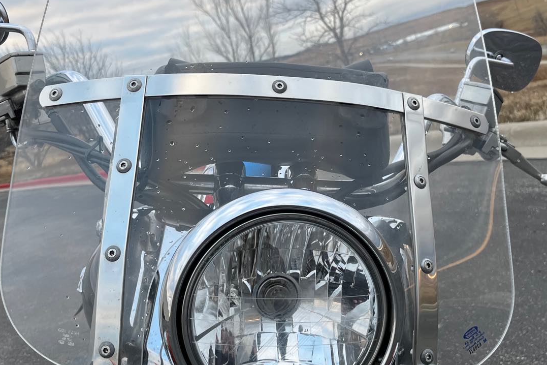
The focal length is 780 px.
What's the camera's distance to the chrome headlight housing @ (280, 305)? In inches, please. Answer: 27.0 inches.
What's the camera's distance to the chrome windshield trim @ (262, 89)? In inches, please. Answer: 30.8 inches.
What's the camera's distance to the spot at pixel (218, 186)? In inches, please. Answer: 31.7 inches.
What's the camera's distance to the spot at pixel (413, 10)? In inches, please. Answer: 36.7 inches.
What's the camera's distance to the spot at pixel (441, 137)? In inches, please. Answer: 33.0 inches.
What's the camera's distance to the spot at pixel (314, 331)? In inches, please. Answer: 26.9 inches.
